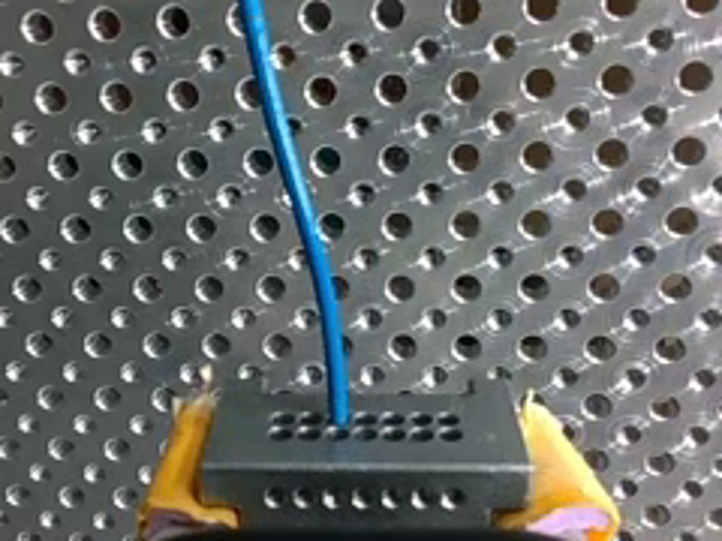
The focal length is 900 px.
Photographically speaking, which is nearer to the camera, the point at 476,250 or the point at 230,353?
the point at 476,250

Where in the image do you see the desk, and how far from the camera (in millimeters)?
[687, 220], 262 millimeters

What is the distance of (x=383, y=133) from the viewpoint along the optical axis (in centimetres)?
25.9

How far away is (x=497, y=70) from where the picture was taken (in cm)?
25.0

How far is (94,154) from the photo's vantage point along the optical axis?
0.272m

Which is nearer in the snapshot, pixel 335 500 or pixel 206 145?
pixel 335 500

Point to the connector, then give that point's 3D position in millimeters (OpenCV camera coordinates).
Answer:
(365, 446), at (1, 22, 114)

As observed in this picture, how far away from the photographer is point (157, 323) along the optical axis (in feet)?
0.952

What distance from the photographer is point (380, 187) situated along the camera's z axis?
26.5 centimetres

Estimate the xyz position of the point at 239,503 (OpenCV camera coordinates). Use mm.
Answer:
(-15, 29, 113)

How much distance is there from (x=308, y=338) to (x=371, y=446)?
17.3 centimetres

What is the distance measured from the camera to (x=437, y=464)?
0.362ft

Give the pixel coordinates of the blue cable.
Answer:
[293, 175]

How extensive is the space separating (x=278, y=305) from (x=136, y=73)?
0.263 ft

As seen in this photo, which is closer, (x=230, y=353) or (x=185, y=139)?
(x=185, y=139)

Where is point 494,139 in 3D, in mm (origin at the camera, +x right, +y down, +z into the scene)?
(38, -37, 256)

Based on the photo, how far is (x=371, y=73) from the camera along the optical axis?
0.832ft

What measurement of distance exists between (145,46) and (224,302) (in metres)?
0.080

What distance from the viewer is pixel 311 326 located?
0.285 meters

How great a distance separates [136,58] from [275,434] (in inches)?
6.78
